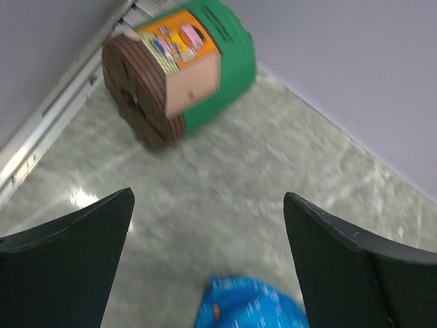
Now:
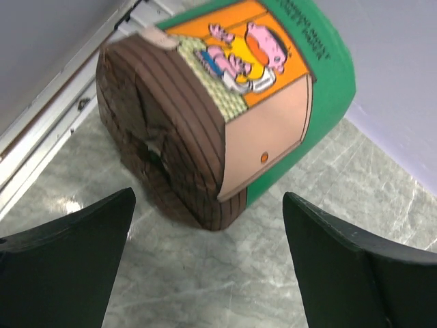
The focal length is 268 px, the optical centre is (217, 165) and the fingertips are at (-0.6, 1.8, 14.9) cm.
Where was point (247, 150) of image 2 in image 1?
[180, 91]
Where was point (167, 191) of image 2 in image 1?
[145, 124]
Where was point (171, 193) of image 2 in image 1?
[147, 124]
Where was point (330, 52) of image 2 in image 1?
[234, 39]
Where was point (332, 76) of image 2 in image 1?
[235, 52]
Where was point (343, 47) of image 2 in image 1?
[245, 36]
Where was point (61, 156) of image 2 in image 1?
[82, 110]
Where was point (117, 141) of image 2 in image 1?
[116, 99]
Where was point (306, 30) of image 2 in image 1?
[218, 27]
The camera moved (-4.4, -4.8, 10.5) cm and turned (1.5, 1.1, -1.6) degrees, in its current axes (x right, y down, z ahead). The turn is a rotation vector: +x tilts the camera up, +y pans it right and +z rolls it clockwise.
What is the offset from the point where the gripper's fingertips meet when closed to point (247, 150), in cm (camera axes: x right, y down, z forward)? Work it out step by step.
Match in image 1: (180, 91)
Lens distortion: small
Without the rotation = (180, 91) rotated by (-1.5, -1.1, 1.6) degrees = (177, 97)
Parallax in x = 177 - 247 = -70 px
Pixels from centre = 177 - 217 = -40 px
Depth = (focal length * move right - pixels from centre * move ahead) / parallax = (268 * (-4.4) - (-40) * 10.5) / (-70) = (-1179.2 - (-420)) / (-70) = -759.2 / (-70) = 10.8 cm
Right of the camera = (x - centre x) * depth / focal length = (247 - 217) * 10.8 / 268 = 1.2 cm
Down from the camera = (y - centre y) * depth / focal length = (150 - 165) * 10.8 / 268 = -0.6 cm
Offset = (right, down, depth) - fingertips = (1.2, -0.6, 10.8) - (-0.6, 1.8, 14.9) = (1.8, -2.4, -4.1) cm
Is that point where the fingertips would close? no
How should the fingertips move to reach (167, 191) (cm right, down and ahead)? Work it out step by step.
Match in image 1: (145, 124)
Lens distortion: small
Without the rotation = (145, 124) rotated by (-1.5, -1.1, 1.6) degrees = (141, 129)
Parallax in y = 129 - 191 = -62 px
Pixels from centre = 129 - 165 = -36 px
Depth = (focal length * move down - pixels from centre * move ahead) / parallax = (268 * (-4.8) - (-36) * 10.5) / (-62) = (-1286.4 - (-378)) / (-62) = -908.4 / (-62) = 14.7 cm
Right of the camera = (x - centre x) * depth / focal length = (167 - 217) * 14.7 / 268 = -2.7 cm
Down from the camera = (y - centre y) * depth / focal length = (191 - 165) * 14.7 / 268 = 1.4 cm
Offset = (right, down, depth) - fingertips = (-2.7, 1.4, 14.7) - (-0.6, 1.8, 14.9) = (-2.1, -0.4, -0.2) cm
Is that point where the fingertips would close? maybe
